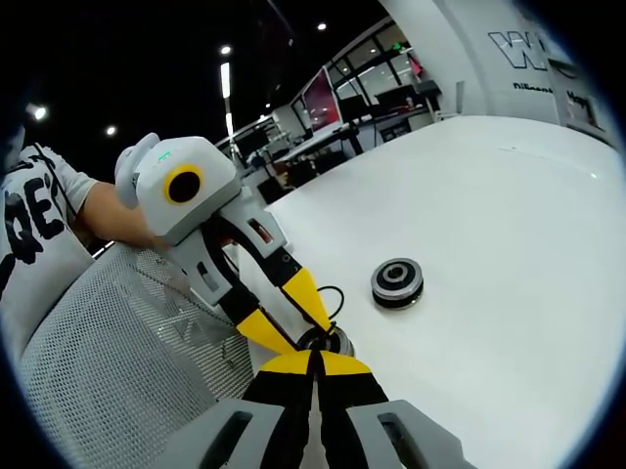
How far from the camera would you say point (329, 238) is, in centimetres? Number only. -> 27.4
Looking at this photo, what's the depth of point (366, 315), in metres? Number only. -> 0.155
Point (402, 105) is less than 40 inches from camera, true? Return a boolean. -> false
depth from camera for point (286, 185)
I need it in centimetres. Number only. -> 309.5
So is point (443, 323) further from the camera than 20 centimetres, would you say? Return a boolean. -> false
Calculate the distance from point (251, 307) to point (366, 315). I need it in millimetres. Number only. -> 88
